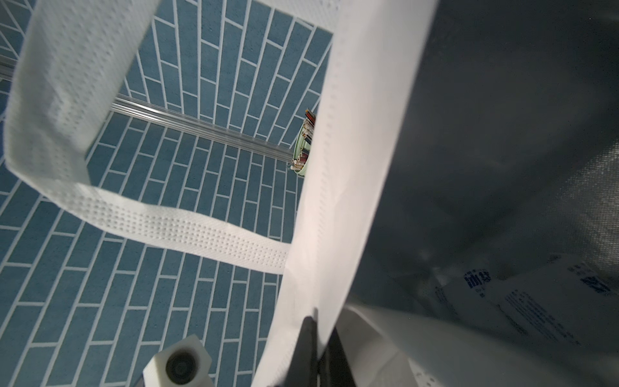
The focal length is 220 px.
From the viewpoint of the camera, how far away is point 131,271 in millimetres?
486

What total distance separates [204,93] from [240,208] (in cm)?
30.7

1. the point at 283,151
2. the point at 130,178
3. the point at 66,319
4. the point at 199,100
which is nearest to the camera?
the point at 66,319

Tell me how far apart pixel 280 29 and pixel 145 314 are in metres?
0.63

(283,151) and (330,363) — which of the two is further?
(283,151)

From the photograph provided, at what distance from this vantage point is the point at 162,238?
0.11 metres

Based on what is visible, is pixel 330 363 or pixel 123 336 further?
pixel 123 336

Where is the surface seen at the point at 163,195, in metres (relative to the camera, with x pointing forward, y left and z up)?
(0.570, 0.391, 0.011)

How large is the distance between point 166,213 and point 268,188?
0.62 meters

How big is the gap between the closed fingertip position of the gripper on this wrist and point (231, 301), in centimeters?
53.4

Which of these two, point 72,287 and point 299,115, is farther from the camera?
point 299,115

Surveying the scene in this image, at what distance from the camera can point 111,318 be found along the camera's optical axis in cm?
44.6

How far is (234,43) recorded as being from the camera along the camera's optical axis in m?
0.47

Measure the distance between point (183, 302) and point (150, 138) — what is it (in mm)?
428

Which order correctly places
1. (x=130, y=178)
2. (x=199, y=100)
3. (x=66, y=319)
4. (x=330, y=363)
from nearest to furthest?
1. (x=330, y=363)
2. (x=66, y=319)
3. (x=130, y=178)
4. (x=199, y=100)

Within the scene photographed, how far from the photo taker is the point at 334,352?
0.231 feet

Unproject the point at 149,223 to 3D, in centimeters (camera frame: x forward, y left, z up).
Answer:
(10.2, 7.7, -1.0)

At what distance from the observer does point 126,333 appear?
1.467 feet

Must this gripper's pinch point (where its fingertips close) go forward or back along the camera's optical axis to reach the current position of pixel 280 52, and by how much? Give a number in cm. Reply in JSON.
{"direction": "forward", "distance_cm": 38.5}

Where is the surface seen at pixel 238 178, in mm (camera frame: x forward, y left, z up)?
(681, 231, 63)

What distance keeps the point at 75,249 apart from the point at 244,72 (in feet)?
1.70

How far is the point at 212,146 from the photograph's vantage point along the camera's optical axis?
0.68m

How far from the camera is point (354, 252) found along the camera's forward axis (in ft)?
0.21

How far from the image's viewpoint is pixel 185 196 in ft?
1.95

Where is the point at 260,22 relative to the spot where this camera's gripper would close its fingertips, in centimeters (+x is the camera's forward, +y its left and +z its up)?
(33.3, 10.2, 37.9)

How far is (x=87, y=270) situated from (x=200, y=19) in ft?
1.75

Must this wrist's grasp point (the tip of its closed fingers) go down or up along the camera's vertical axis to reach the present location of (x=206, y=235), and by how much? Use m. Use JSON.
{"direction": "up", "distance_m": 0.034}
